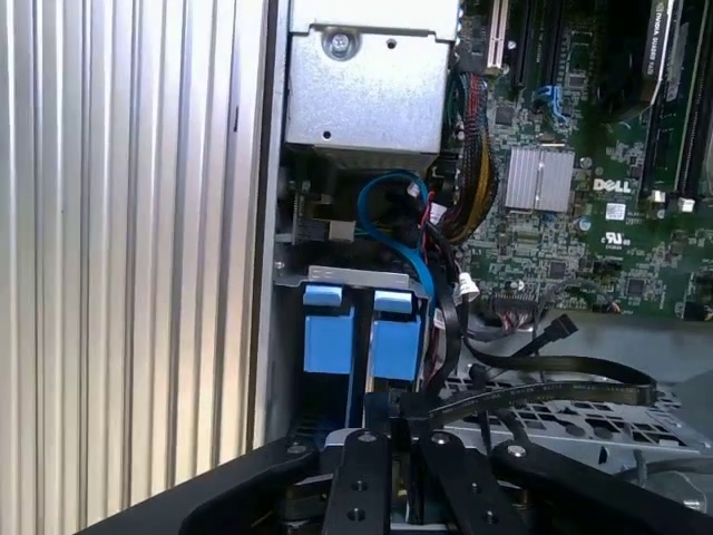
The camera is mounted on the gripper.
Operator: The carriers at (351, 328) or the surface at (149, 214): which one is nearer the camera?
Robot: the carriers at (351, 328)
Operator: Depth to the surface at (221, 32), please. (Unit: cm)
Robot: 33.6 centimeters
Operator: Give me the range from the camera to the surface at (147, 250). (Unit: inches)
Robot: 14.0 inches
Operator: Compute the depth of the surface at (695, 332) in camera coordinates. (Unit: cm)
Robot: 33.2 centimeters
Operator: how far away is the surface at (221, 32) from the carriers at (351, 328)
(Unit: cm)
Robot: 27.2 centimeters
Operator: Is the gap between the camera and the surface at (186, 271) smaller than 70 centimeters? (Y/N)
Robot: Y
